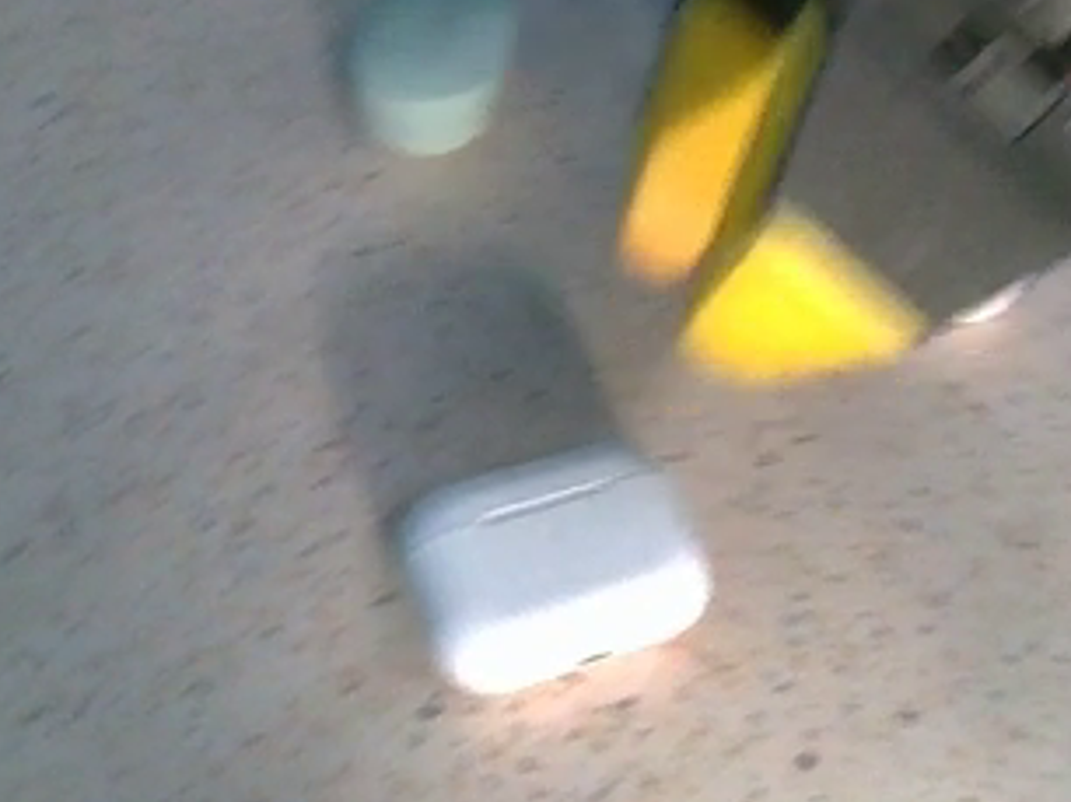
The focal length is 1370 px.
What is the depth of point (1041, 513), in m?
0.312
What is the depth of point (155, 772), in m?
0.254
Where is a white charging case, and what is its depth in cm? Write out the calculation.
Location: (547, 569)
Endpoints: (422, 609), (684, 521)
Size in pixels = √((684 − 422)² + (609 − 521)²) = 276 px
Real size ≈ 5.6 cm
Depth = focal length × real size / size in pixels = 1370 × 5.6 / 276 = 27.8 cm
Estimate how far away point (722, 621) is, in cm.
28.6
